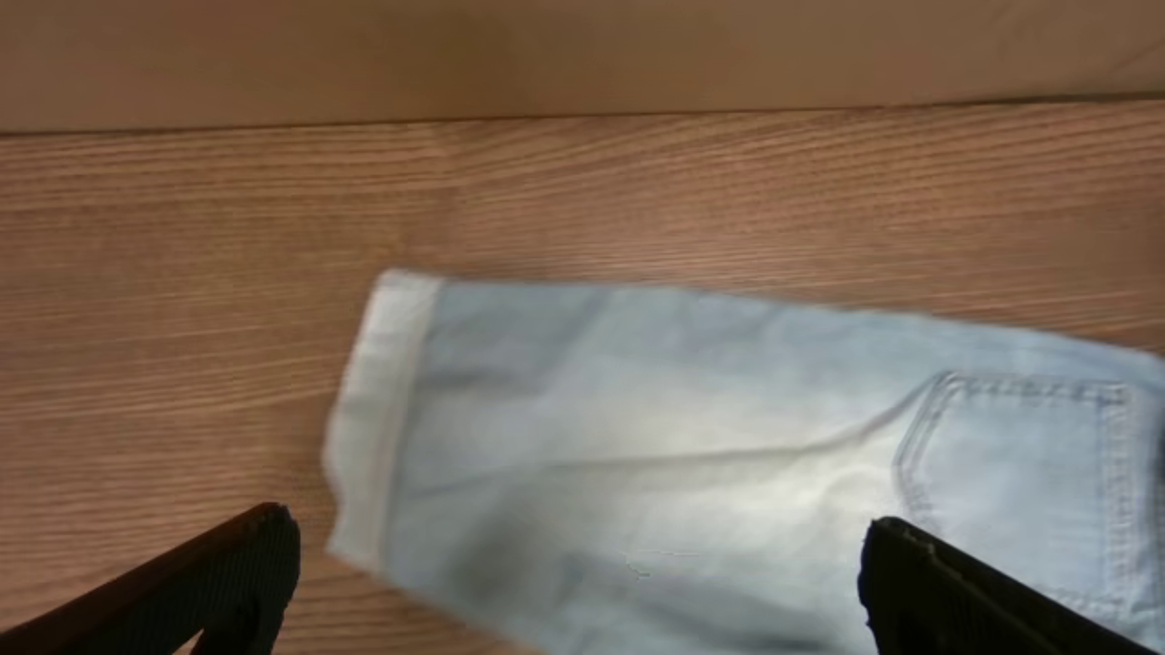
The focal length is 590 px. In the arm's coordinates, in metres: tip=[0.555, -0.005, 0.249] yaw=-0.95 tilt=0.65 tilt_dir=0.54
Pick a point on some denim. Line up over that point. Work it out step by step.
Denim: pixel (621, 453)
Spot straight below the gripper: (553, 470)
Offset right in the picture ≈ 0.040 m
Offset up in the picture ≈ 0.010 m
Picture right, in the arm's axes = (cos(yaw), sin(yaw)) = (cos(-0.95), sin(-0.95)) = (0.582, -0.813)
Picture up, in the arm's axes = (-sin(yaw), cos(yaw)) = (0.813, 0.582)
Move = offset right × picture right + offset up × picture up = 0.040 × (0.582, -0.813) + 0.010 × (0.813, 0.582) = (0.031, -0.027) m
New position = tip + move = (0.555, -0.005) + (0.031, -0.027) = (0.586, -0.032) m
Length of the move = √(0.031² + (-0.027)²) = 0.041 m
Lined up before moving (within 0.02 m)? 0.041 ≥ 0.02, so no
